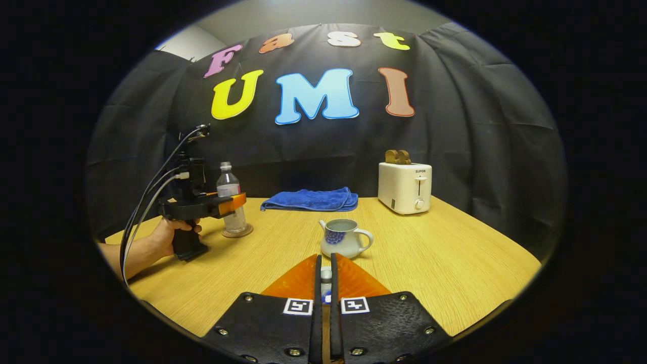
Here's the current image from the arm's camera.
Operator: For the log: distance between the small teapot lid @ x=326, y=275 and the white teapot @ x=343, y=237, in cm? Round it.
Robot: 15 centimetres
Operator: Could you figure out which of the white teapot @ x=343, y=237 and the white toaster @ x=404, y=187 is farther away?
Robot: The white toaster
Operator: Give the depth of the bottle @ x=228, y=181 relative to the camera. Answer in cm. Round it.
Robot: 33 centimetres
